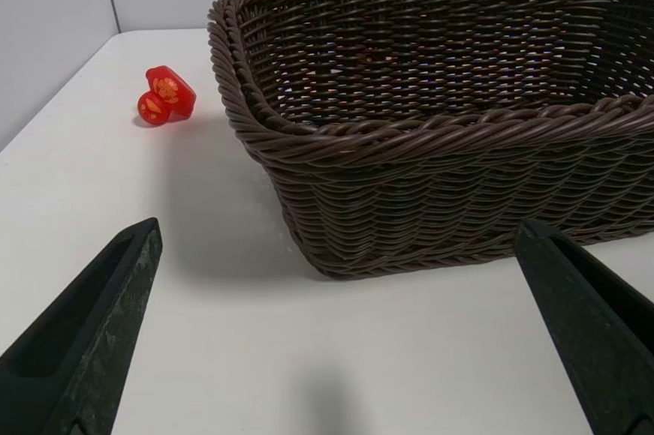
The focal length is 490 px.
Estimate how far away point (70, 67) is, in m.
0.587
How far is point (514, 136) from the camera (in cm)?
19.6
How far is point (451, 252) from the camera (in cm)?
29.0
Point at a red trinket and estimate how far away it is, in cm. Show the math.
Position in the image: (165, 95)
Endpoints: (160, 125), (174, 72)
Size in pixels = √((174 − 160)² + (125 − 72)²) = 55 px
True size ≈ 5.2 cm
Depth = focal length × true size / size in pixels = 490 × 5.2 / 55 = 46.3 cm
